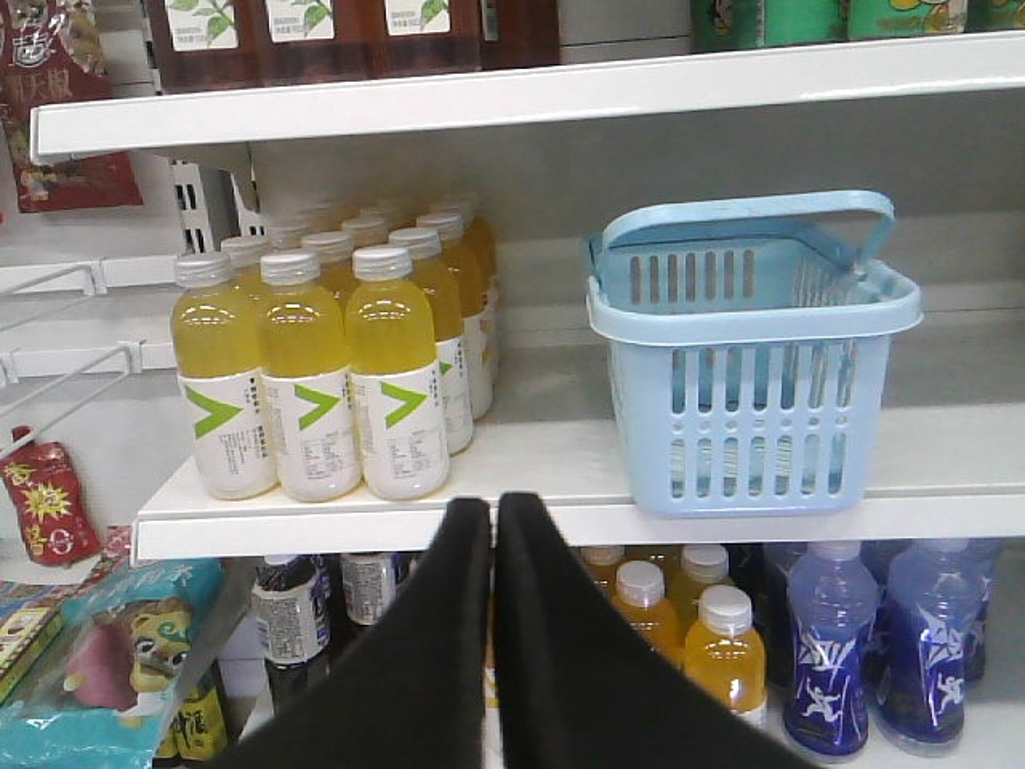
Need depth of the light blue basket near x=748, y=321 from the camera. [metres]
It's roughly 0.454 metres from the lens.
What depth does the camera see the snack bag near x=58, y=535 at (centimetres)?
The depth is 98.6 centimetres.
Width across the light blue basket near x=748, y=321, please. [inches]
I'd estimate 6.5 inches.
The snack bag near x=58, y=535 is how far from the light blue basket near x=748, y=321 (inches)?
I get 35.3 inches.
